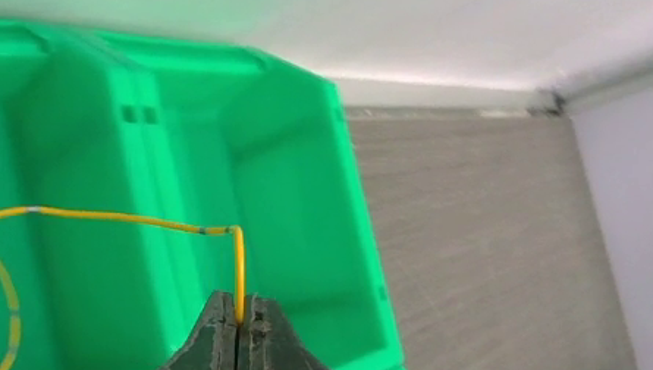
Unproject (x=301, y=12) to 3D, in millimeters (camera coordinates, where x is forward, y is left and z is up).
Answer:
(337, 14, 89)

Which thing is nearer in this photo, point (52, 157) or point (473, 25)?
point (52, 157)

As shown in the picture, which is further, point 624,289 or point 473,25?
point 624,289

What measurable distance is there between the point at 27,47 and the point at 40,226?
76 millimetres

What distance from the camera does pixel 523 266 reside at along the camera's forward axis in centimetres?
60.7

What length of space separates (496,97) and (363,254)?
418 mm

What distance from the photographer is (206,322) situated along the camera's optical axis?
11.6 centimetres

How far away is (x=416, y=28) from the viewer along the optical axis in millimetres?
420

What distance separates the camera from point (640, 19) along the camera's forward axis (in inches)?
22.43

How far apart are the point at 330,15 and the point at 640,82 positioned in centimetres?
55.8

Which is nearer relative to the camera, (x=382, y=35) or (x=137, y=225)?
(x=137, y=225)

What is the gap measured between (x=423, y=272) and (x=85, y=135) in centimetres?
30.9

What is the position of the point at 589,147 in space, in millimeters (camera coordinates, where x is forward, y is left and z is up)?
(832, -324, 45)

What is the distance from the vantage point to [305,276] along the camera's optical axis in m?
0.329

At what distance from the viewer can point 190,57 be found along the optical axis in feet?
0.991

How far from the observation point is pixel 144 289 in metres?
0.215

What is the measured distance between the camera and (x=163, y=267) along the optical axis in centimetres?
21.7

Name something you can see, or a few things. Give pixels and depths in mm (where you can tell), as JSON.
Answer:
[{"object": "thin yellow cable", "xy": [77, 213]}, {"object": "green bin tray", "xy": [121, 151], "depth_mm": 219}]
